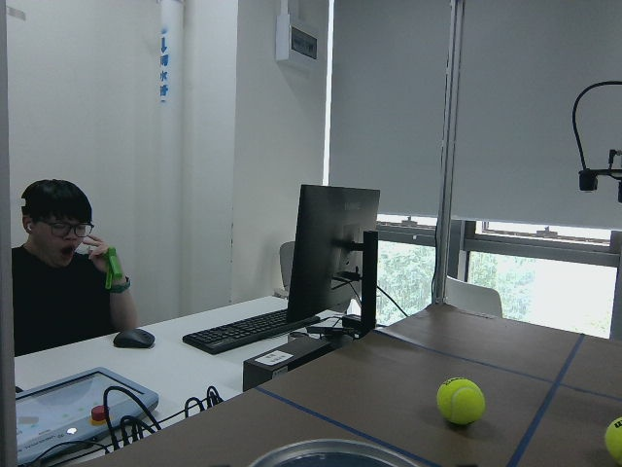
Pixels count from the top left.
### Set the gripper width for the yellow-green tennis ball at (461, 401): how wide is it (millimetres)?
approx. 68 mm

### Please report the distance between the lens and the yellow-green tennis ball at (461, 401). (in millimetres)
approx. 653 mm

